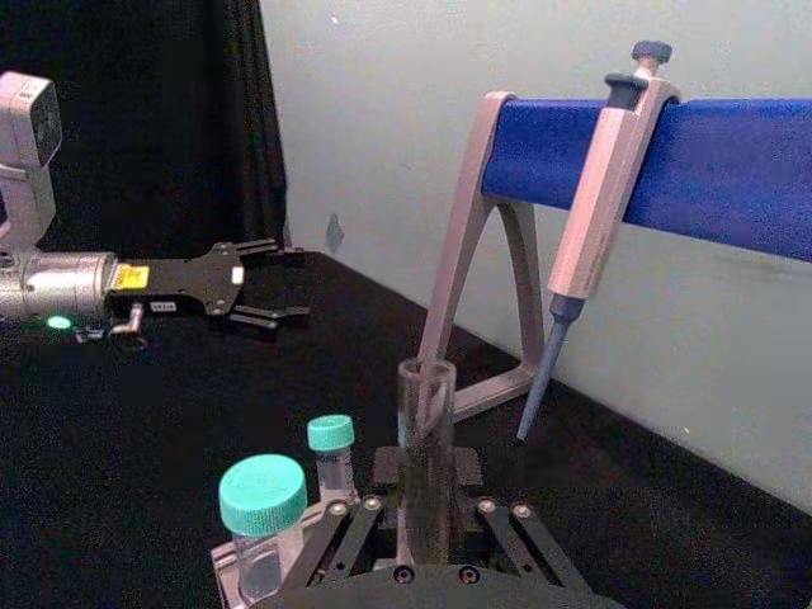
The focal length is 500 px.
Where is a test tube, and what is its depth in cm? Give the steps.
Pixel: (426, 381)
Edges: (402, 461), (454, 462)
Size in the image = sqrt((454 - 402)**2 + (462 - 461)**2) = 52 px
True size ~ 1.5 cm
Distance = focal length * true size / size in the image = 500 * 1.5 / 52 = 14.4 cm
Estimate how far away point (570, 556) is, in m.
0.32
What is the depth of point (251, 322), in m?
0.37
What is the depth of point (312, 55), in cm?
78.7
